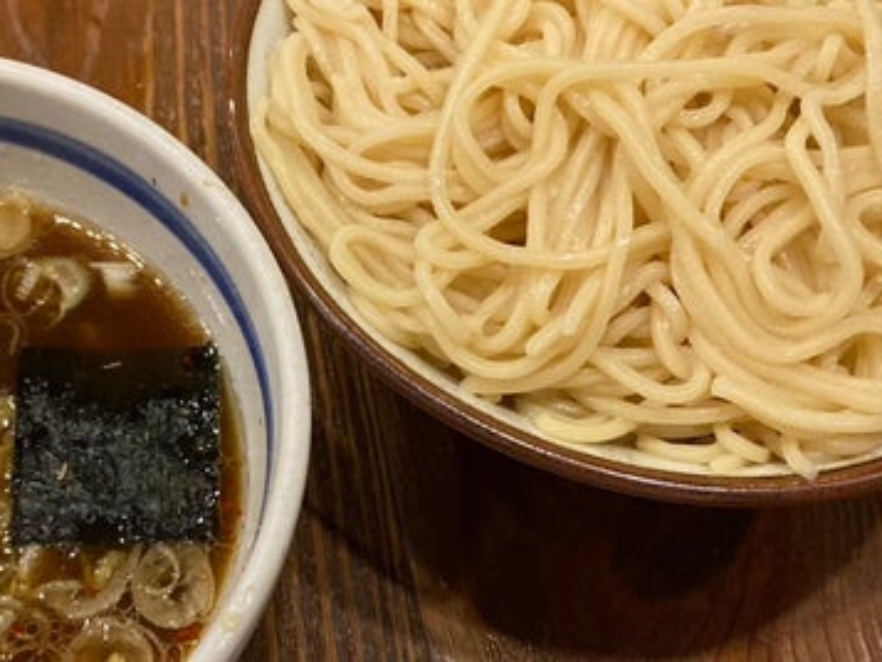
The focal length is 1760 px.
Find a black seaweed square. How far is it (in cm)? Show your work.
Location: (117, 448)
Opposite edges: (11, 480), (218, 416)
Size in the image = √((218 - 11)² + (480 - 416)²) = 217 px
Physical size ≈ 4.6 cm
Distance from the camera = focal length × physical size / size in the image = 1760 × 4.6 / 217 = 37.3 cm
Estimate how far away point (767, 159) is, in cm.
41.4
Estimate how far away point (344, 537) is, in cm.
42.1
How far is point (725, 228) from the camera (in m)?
0.416
